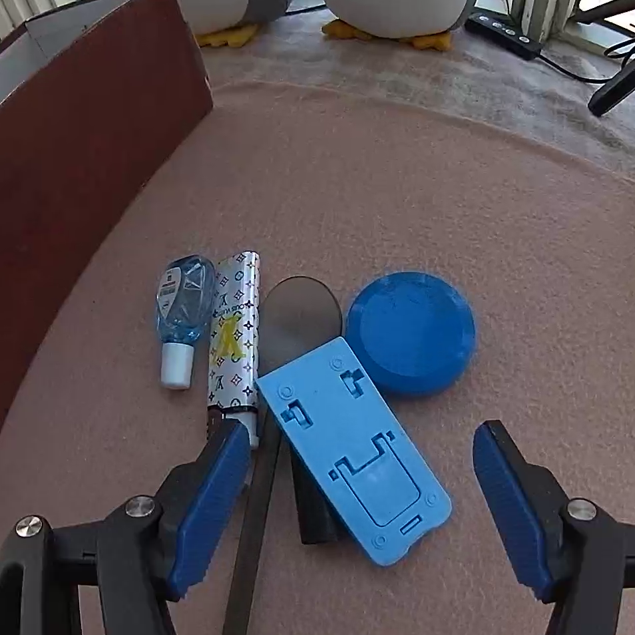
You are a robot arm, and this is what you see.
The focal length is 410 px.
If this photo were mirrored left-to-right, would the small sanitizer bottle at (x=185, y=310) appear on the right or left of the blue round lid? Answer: Right.
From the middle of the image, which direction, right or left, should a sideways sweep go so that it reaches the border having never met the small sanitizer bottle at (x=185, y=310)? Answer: Right.
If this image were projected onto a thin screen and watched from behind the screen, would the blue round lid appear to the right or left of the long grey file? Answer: Left.
